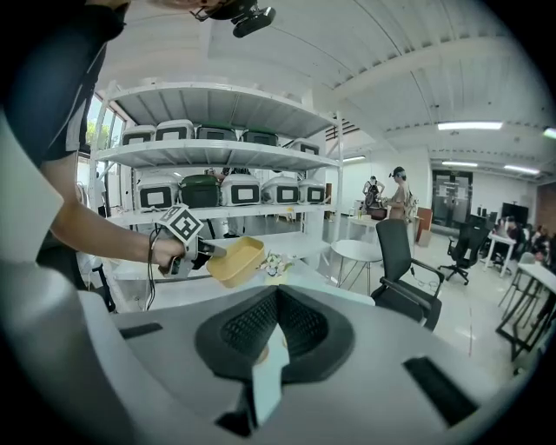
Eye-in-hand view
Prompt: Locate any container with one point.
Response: [236, 260]

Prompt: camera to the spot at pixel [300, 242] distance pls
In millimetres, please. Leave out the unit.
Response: 1383

